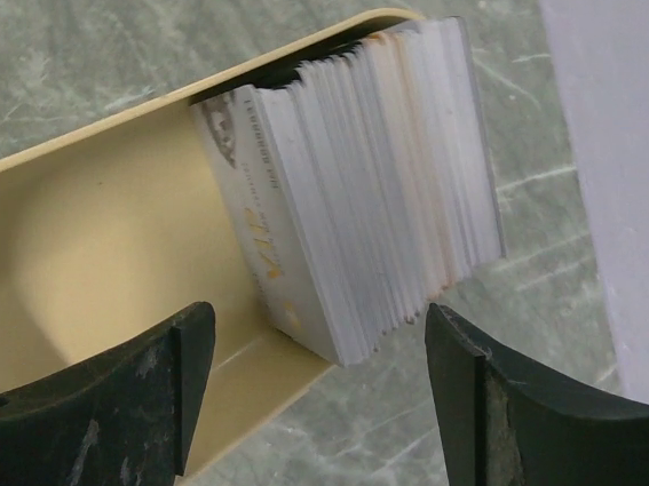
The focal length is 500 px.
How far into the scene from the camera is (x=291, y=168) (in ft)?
0.439

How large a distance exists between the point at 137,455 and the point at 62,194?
0.093 m

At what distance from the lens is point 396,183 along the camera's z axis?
152mm

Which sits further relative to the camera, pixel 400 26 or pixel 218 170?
pixel 218 170

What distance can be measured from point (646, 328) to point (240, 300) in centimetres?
28.5

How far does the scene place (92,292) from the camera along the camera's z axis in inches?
6.41

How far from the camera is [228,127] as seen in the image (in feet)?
0.486

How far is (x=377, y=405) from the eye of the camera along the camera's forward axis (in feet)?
0.788

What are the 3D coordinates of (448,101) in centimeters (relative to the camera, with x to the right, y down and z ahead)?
(4.0, -4.5, 15.9)

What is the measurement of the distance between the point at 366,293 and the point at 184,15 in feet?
0.369

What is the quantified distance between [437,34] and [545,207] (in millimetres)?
168

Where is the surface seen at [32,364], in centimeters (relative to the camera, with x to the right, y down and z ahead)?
(-9.2, 3.8, 15.8)

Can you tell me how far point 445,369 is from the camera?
11.9cm

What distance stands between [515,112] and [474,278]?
0.091 m

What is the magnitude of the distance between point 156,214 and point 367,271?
0.075 m

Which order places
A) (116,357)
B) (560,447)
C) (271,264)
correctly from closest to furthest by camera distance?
(560,447) → (116,357) → (271,264)

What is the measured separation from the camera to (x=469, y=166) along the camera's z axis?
6.57 inches

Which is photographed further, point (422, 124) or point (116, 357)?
point (422, 124)

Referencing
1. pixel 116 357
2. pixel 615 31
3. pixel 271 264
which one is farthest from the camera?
pixel 615 31

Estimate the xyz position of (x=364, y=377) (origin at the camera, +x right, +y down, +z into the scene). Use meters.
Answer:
(0.019, 0.064, 0.234)

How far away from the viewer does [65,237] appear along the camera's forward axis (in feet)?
0.514

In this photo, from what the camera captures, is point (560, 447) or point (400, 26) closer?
point (560, 447)

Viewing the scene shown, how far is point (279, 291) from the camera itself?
17.0cm
